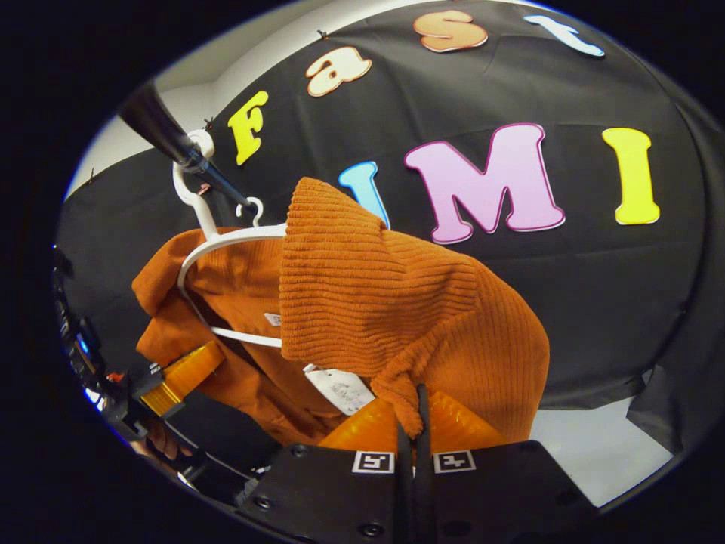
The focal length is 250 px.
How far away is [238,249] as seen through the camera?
160 millimetres

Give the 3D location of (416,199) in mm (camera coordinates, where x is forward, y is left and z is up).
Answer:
(615, -140, 224)

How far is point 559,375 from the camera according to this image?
627 millimetres

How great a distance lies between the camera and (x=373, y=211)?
694 mm

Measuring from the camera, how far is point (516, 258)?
1.759ft

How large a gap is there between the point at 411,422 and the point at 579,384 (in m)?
1.122

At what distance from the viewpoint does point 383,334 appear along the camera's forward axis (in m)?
0.117

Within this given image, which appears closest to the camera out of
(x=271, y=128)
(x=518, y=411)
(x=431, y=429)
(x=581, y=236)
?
(x=431, y=429)

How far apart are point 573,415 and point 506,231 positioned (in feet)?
3.772

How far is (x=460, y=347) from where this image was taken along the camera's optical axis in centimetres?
11.5

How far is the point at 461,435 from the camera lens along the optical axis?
7.2cm

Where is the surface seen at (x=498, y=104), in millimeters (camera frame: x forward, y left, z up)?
(368, -287, 464)

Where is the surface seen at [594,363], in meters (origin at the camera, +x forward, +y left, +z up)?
(0.520, -0.854, -0.405)

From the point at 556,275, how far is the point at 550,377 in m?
0.549

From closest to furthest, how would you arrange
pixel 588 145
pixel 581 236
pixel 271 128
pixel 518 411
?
pixel 518 411, pixel 588 145, pixel 581 236, pixel 271 128

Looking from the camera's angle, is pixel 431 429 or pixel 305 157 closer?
pixel 431 429

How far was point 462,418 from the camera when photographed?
0.086 metres

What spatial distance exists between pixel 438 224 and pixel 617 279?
573 millimetres

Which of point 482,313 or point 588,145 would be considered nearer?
point 482,313

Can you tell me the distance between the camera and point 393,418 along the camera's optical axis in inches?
3.75

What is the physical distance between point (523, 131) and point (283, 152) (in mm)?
753

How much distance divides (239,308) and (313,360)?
9.9cm

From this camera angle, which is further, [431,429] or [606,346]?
[606,346]
